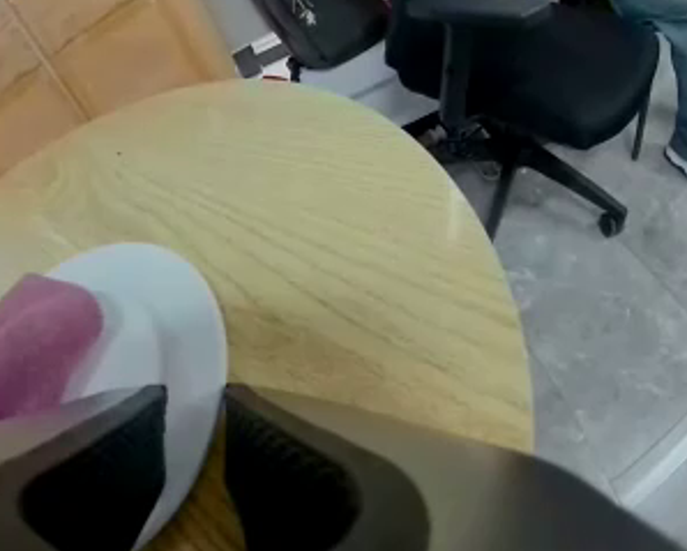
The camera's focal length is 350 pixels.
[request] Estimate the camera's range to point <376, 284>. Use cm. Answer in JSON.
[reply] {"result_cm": 14.4}
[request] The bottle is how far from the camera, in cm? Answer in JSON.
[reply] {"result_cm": null}
